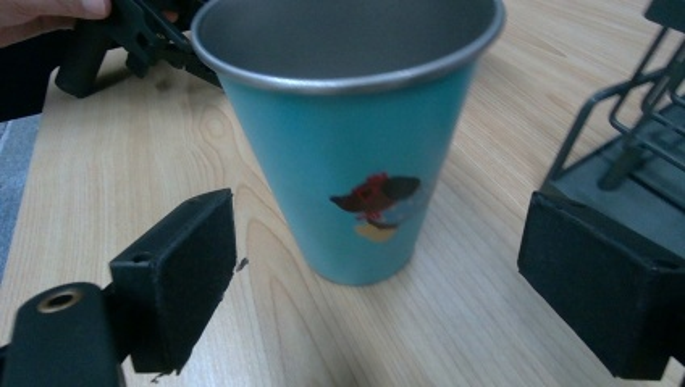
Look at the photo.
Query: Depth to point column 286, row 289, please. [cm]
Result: 16.5 cm
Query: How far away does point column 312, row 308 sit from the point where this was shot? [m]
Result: 0.158 m
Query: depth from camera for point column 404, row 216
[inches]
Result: 4.9 in
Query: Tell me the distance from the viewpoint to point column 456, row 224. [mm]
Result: 182 mm
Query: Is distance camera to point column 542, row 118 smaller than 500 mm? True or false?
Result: true
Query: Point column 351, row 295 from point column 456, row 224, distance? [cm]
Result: 6.7 cm
